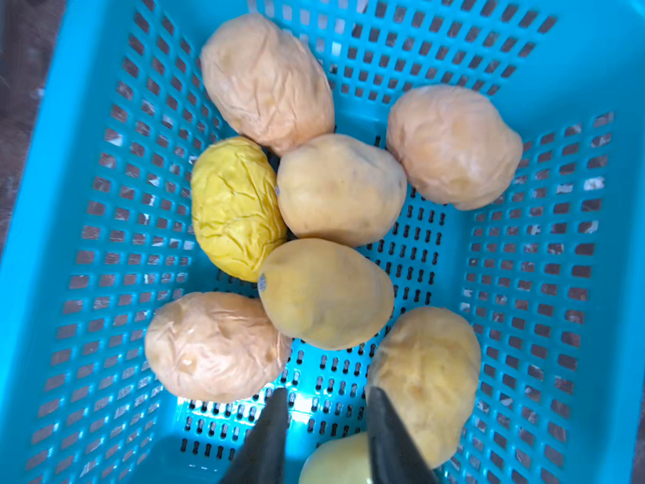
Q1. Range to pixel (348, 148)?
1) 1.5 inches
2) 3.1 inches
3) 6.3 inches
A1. 3) 6.3 inches

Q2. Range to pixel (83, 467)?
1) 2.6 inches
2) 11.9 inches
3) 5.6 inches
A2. 3) 5.6 inches

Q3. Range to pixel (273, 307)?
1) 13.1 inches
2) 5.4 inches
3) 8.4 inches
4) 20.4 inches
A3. 2) 5.4 inches

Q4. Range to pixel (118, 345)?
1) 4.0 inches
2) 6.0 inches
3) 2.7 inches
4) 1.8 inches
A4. 2) 6.0 inches

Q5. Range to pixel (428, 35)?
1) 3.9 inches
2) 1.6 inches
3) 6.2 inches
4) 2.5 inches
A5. 3) 6.2 inches

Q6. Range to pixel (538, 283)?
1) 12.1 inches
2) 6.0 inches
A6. 2) 6.0 inches

